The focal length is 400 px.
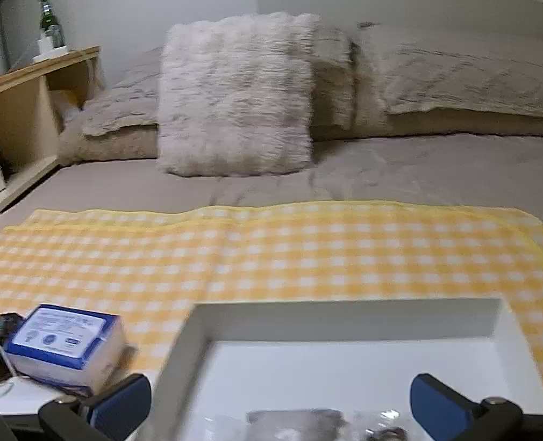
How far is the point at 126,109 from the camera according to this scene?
37.34 inches

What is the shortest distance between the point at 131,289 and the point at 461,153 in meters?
0.70

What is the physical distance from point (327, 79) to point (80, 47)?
0.92 m

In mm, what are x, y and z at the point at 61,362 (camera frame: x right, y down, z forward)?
(-210, 133, 339)

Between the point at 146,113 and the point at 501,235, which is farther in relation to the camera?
the point at 146,113

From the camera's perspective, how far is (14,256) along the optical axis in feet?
2.02

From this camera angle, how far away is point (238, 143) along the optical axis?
0.79 meters

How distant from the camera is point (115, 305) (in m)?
0.50

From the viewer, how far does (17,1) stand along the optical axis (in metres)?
1.12

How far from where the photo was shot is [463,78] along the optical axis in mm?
849

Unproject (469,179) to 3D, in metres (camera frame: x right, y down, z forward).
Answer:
(0.367, -0.086, 0.684)

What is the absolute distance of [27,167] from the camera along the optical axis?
1.01m

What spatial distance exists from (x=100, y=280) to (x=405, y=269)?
1.404 feet

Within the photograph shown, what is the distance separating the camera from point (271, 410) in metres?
0.32

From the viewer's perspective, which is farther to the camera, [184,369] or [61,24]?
[61,24]

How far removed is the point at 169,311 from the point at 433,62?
0.83 m

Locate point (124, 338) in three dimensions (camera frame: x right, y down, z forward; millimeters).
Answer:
(-167, 128, 414)

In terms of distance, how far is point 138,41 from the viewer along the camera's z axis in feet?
3.99

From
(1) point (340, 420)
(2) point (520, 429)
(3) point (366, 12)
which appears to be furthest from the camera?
(3) point (366, 12)

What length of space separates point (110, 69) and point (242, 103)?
30.25 inches

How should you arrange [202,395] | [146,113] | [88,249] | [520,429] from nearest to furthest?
[520,429] < [202,395] < [88,249] < [146,113]

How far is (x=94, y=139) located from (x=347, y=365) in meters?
0.89

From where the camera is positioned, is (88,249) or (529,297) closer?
(529,297)
